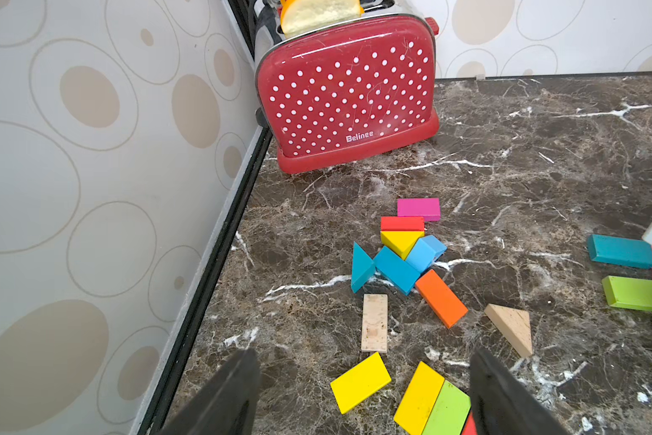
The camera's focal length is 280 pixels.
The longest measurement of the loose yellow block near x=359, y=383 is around 6.0 cm.
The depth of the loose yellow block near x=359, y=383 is 30.0 cm.
